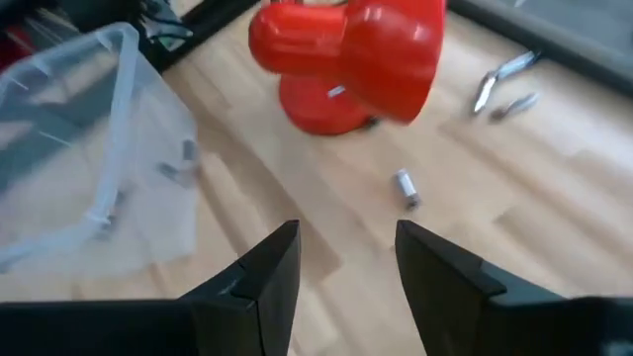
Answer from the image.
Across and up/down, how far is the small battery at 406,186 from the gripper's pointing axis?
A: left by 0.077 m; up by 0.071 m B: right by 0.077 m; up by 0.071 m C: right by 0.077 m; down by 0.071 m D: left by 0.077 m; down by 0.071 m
C
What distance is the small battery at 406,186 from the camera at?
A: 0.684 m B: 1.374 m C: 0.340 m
C
